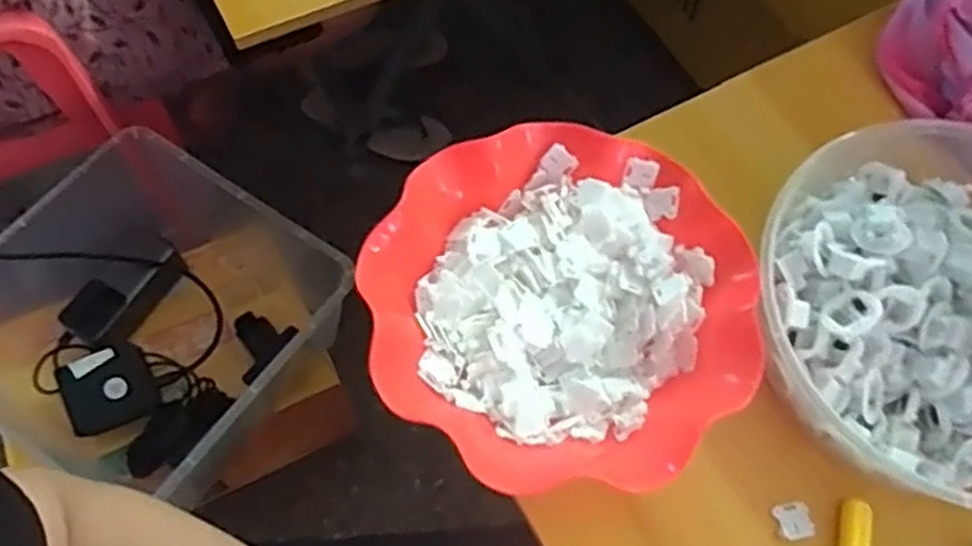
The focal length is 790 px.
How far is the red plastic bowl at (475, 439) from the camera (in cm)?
47.4
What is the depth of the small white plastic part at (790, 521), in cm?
45.9
